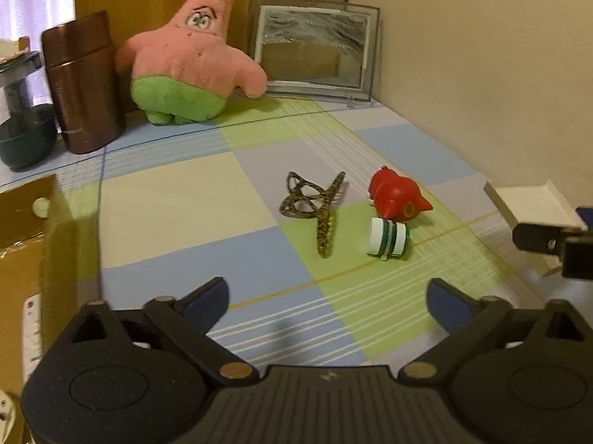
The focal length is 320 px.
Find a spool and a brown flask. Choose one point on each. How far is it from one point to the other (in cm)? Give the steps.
Spool: pixel (390, 237), depth ≈ 25.3 cm
Brown flask: pixel (78, 49), depth ≈ 27.6 cm
Difference in the image plane ≈ 44.2 cm
Depth difference = 27.6 - 25.3 = 2.3 cm
Total distance = sqrt(difference in the image plane^2 + depth difference^2) = sqrt(44.2^2 + 2.3^2) = 44.3 cm
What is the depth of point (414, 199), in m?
0.280
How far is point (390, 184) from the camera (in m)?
0.289
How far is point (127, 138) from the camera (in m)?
0.384
